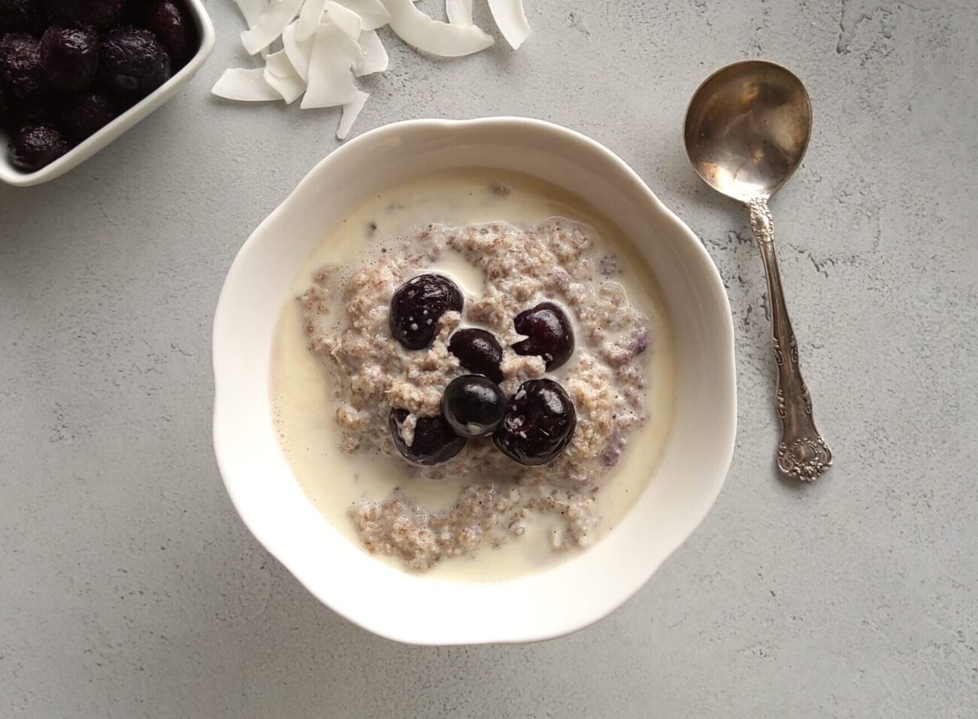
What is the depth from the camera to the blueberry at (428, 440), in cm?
19.9
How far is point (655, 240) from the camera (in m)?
0.216
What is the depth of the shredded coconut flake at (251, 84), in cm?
24.9
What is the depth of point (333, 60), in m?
0.246
